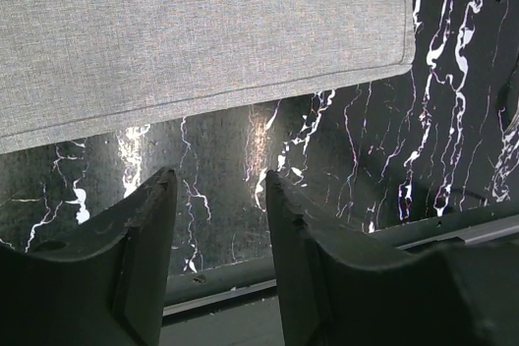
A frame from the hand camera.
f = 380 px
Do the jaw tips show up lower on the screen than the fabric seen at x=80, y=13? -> Yes
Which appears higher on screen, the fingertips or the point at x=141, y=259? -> The fingertips
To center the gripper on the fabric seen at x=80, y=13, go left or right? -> Left
